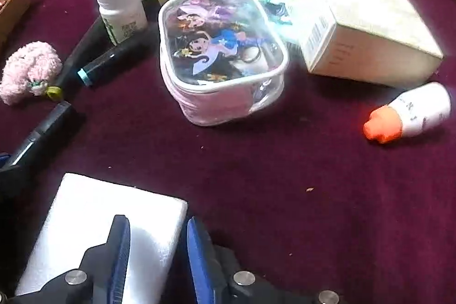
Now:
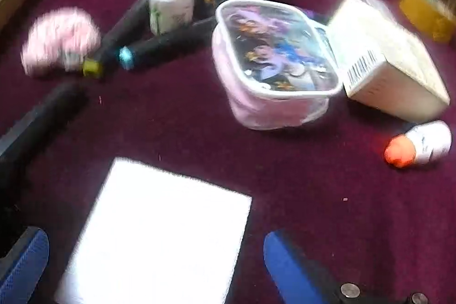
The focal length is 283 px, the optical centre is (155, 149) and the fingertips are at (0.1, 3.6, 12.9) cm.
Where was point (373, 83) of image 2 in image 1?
[332, 51]
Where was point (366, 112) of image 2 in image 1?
[341, 86]
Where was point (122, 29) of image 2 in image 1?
[83, 48]
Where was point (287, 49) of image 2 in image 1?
[226, 36]
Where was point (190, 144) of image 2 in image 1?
[139, 151]
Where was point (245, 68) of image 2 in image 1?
[178, 66]
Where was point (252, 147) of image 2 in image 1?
[204, 145]
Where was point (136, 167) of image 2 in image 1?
[80, 180]
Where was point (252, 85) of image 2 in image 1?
[183, 83]
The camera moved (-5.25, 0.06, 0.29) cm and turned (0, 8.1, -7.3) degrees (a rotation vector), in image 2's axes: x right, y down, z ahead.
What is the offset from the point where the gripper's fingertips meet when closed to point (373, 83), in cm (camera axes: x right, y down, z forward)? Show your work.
Match in image 1: (332, 51)
Lens distortion: too large to triangulate
Depth by eye ≈ 14.1 cm
Right of the camera ≈ 14.4 cm
Down from the camera ≈ -4.4 cm
Offset = (right, down, depth) - fingertips = (14.4, -4.4, 14.1) - (0.1, 3.6, 12.9) = (14.3, -8.0, 1.2) cm
Would the fingertips close on that exact spot? no
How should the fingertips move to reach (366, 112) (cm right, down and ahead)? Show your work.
Match in image 1: (341, 86)
Lens distortion: too large to triangulate
Depth by eye ≈ 16.8 cm
Right of the camera ≈ 16.0 cm
Down from the camera ≈ -2.8 cm
Offset = (right, down, depth) - fingertips = (16.0, -2.8, 16.8) - (0.1, 3.6, 12.9) = (15.9, -6.4, 3.9) cm
Would the fingertips close on that exact spot? no
